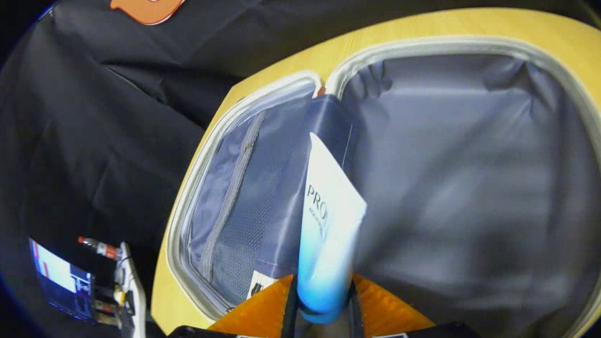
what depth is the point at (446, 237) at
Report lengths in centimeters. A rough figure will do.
13cm
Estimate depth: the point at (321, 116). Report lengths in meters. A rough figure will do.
0.17m
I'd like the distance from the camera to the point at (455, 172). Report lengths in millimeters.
145mm
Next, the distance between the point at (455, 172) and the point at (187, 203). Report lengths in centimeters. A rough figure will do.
31cm
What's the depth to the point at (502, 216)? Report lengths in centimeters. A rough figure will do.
11cm
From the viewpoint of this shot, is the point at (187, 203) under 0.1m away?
no
